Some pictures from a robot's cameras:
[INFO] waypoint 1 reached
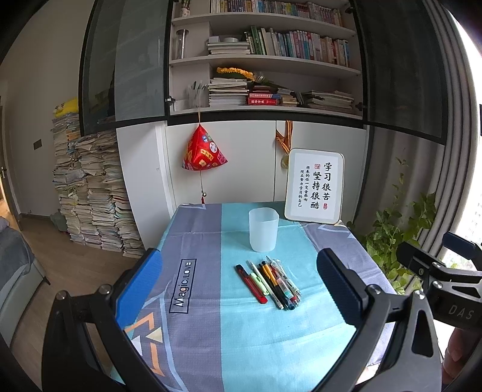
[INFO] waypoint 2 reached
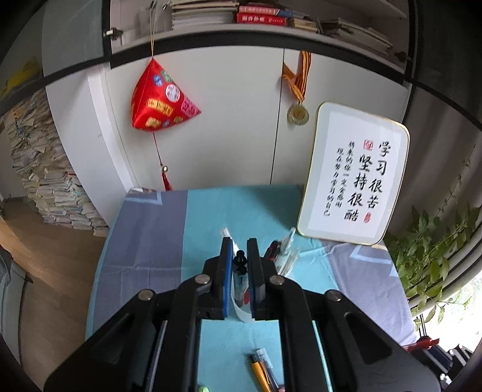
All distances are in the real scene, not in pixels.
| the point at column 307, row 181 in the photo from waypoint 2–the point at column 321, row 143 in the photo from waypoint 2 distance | 6.8 cm. |
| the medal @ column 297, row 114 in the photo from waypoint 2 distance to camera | 49.8 cm. |
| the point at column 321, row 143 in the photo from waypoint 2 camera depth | 27.0 cm. |
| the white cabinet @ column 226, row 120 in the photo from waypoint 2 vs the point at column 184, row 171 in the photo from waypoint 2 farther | The point at column 184, row 171 in the photo from waypoint 2. |
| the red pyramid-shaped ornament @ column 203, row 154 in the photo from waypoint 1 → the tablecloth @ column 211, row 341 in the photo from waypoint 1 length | 63.5 cm. |
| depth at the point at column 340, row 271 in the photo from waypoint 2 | 27.3 cm. |
